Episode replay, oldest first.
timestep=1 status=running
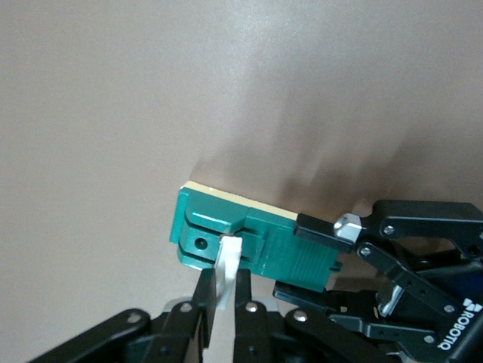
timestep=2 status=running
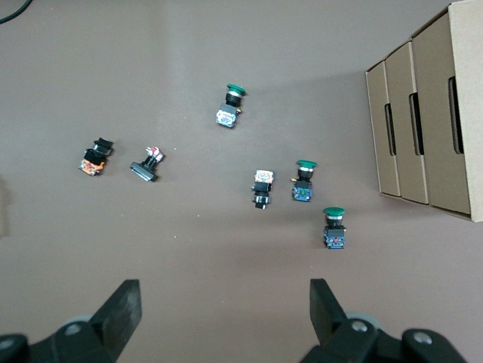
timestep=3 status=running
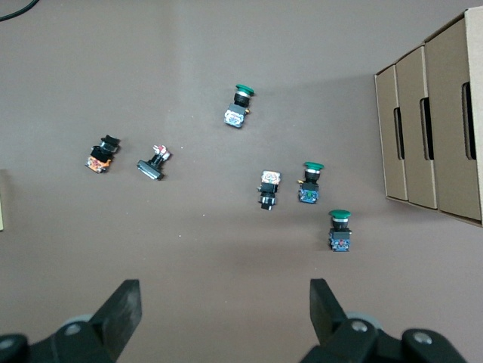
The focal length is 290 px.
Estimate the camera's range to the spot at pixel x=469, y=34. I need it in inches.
12.6 inches

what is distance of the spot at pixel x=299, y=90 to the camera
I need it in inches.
22.7 inches

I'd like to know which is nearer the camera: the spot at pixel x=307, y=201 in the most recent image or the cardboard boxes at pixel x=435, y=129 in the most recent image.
The cardboard boxes at pixel x=435, y=129 in the most recent image

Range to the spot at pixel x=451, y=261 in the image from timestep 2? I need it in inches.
23.1 inches

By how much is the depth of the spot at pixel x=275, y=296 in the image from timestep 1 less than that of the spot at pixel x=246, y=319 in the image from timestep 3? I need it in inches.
16.4 inches

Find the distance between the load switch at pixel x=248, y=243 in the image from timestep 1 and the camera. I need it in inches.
7.7 inches

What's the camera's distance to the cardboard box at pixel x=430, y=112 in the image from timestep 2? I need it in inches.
15.0 inches

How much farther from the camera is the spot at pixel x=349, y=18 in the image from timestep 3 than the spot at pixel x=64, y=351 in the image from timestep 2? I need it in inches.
18.4 inches

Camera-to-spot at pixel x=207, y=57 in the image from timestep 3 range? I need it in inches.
22.9 inches

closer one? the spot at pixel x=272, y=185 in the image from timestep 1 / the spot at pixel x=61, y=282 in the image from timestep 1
The spot at pixel x=272, y=185 in the image from timestep 1

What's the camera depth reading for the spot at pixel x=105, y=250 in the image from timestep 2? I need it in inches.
24.5 inches

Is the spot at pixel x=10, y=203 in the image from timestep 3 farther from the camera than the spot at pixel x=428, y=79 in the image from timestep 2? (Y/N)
Y

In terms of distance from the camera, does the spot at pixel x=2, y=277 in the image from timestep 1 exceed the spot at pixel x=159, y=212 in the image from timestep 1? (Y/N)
Y

